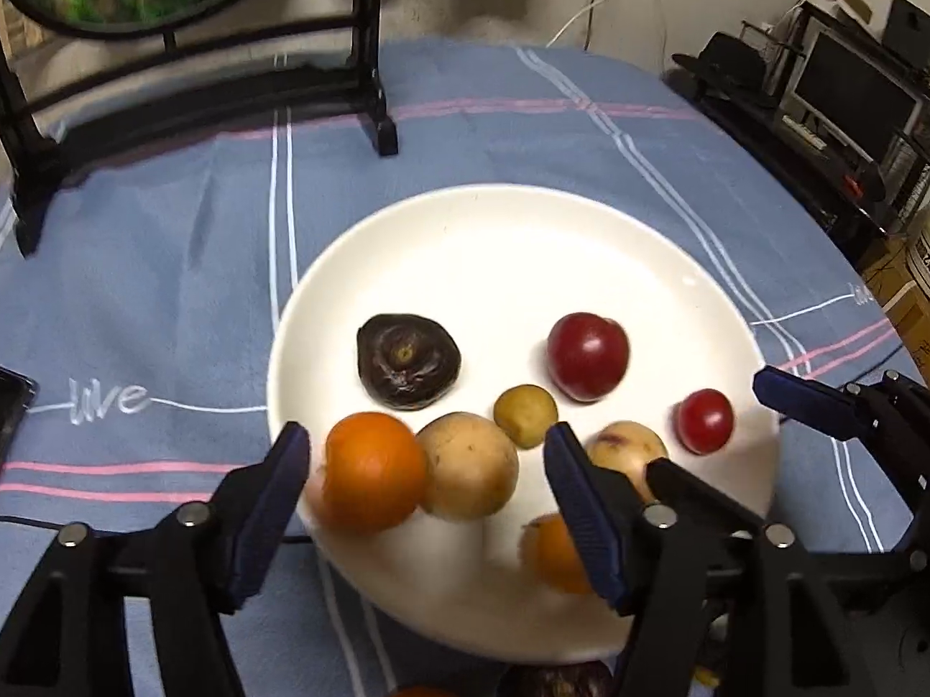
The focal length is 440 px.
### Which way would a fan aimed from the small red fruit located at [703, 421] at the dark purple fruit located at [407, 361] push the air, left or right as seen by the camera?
left

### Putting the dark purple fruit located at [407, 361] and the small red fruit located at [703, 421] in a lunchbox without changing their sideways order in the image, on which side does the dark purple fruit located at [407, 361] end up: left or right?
left

